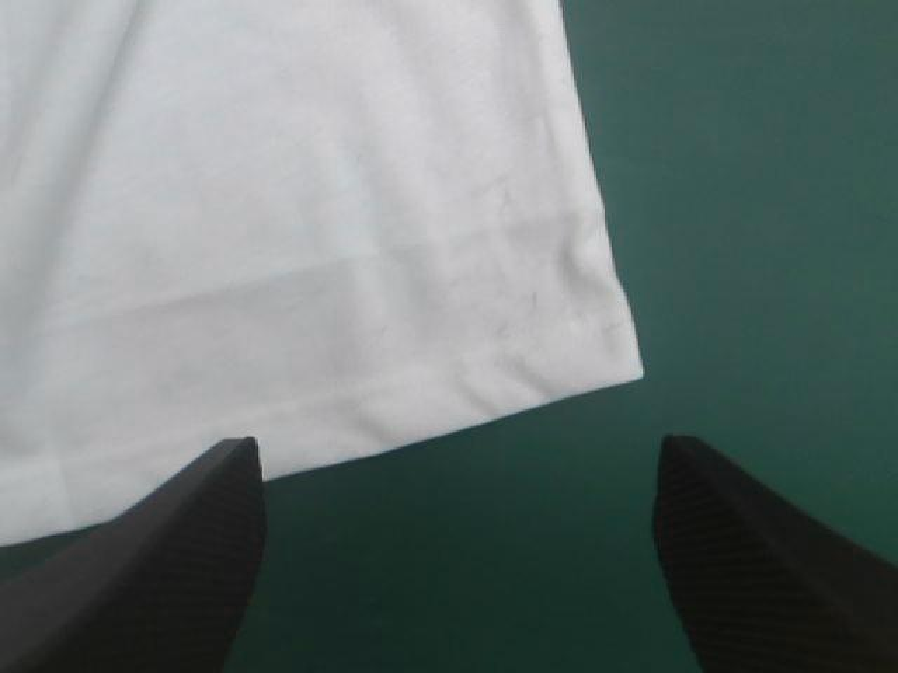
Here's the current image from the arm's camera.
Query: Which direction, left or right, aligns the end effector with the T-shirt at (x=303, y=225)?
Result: Left
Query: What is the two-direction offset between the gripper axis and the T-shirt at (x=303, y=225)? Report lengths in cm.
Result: Left: 4.2 cm and up: 2.6 cm
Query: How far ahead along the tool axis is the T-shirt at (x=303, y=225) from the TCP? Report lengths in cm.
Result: 8.5 cm
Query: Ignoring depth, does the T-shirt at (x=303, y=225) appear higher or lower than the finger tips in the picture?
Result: Higher
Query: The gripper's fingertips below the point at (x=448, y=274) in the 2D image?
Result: Yes
